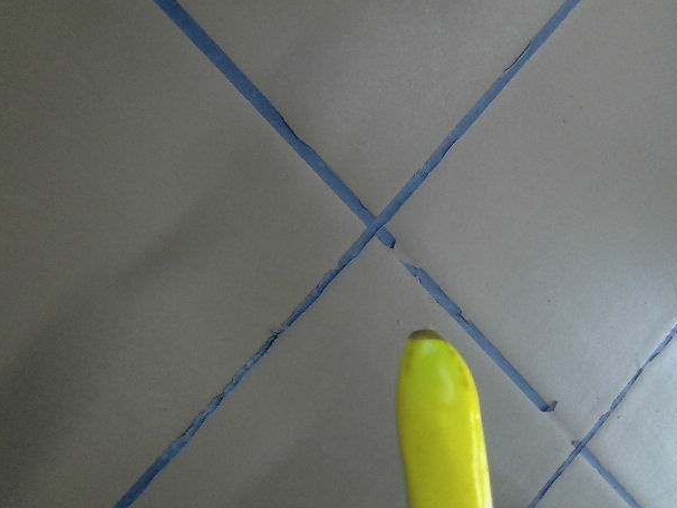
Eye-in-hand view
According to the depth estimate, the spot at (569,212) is 483 millimetres from the camera.
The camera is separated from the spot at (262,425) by 410 millimetres.
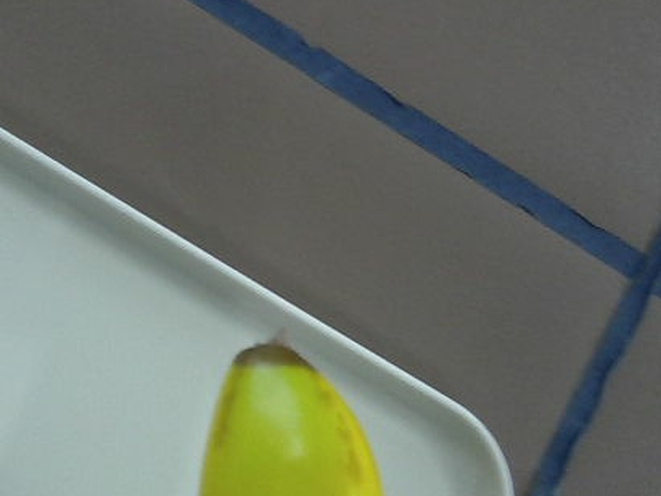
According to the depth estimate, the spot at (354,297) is 240 millimetres from the camera.
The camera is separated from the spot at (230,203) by 236 millimetres.
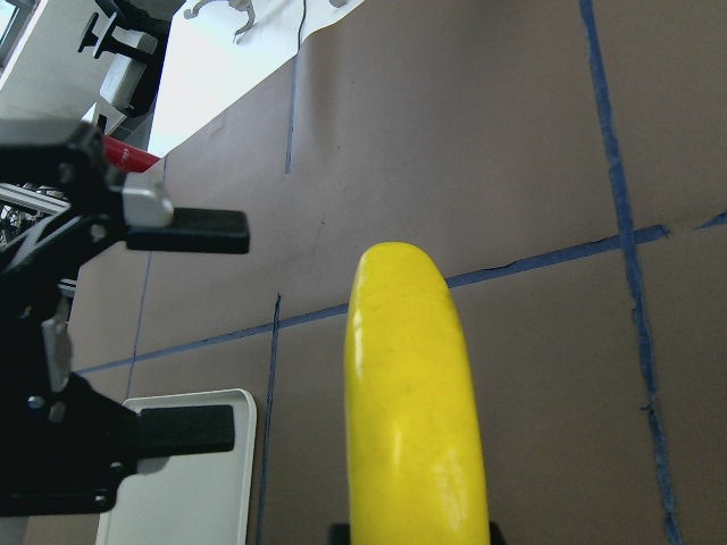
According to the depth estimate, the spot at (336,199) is 601 millimetres from the camera.
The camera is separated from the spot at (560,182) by 405 millimetres.
